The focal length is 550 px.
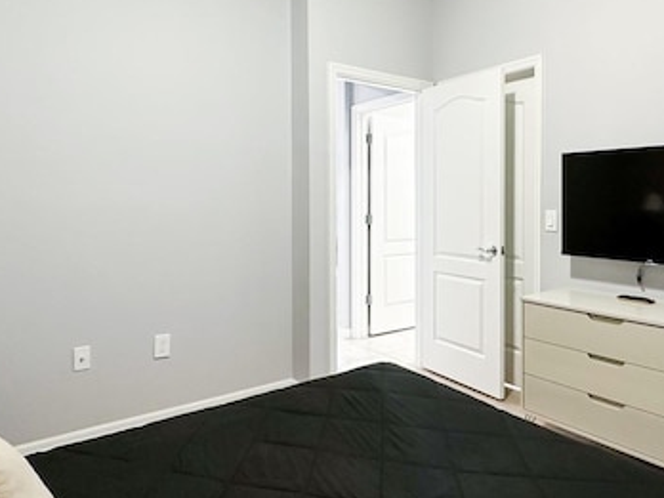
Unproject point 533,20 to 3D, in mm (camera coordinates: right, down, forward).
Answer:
(1198, -1354, 3106)

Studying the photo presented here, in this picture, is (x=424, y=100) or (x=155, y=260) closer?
(x=155, y=260)

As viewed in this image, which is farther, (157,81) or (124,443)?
(157,81)

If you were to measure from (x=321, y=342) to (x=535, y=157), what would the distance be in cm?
175

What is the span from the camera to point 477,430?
1.58 metres

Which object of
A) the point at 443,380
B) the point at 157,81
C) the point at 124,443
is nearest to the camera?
the point at 124,443

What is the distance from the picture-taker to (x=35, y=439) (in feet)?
9.52

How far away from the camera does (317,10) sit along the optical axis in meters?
3.36

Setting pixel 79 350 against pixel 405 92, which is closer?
pixel 79 350

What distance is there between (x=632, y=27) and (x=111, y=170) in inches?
109

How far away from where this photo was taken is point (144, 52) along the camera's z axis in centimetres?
307

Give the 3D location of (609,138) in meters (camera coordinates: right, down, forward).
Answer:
(1.47, -0.58, 2.72)

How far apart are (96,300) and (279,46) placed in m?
1.82

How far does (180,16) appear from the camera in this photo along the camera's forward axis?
3.16 m

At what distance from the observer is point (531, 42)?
10.2 feet

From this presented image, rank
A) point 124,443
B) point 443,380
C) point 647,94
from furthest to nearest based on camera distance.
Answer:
1. point 443,380
2. point 647,94
3. point 124,443

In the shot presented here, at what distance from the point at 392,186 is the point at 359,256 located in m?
0.73

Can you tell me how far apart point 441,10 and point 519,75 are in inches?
34.1

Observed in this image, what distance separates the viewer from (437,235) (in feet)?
12.3

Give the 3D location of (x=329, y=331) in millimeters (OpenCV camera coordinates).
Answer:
(3, 509, 3455)

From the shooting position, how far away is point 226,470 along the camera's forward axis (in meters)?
1.46

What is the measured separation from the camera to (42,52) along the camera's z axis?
9.28ft

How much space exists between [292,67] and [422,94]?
0.94 m
